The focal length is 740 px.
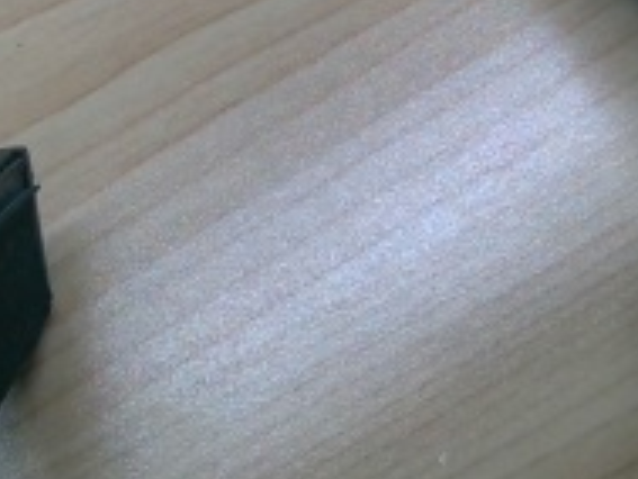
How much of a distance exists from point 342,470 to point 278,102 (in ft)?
0.18

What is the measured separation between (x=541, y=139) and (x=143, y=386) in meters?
0.07

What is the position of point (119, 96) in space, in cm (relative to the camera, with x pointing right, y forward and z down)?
(-3.1, 11.3, -2.2)

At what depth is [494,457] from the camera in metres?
0.10

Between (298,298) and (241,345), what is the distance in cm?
1.0

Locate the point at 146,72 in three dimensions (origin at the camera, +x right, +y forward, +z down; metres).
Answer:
(-0.027, 0.114, -0.026)

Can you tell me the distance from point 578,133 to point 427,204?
27 millimetres

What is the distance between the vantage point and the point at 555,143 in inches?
4.37

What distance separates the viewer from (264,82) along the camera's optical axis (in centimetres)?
11.4

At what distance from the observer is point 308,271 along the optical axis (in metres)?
0.10

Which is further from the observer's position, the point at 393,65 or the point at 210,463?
the point at 393,65

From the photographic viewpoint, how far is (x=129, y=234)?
105 millimetres

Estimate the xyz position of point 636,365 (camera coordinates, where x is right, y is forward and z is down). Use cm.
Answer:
(4.3, 10.0, 1.7)

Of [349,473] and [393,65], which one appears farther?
[393,65]

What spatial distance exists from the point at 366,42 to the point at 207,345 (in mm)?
54

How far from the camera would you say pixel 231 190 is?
108mm

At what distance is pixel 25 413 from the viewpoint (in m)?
0.10

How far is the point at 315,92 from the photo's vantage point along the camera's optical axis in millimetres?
113

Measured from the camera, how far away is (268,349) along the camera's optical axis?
3.94 inches
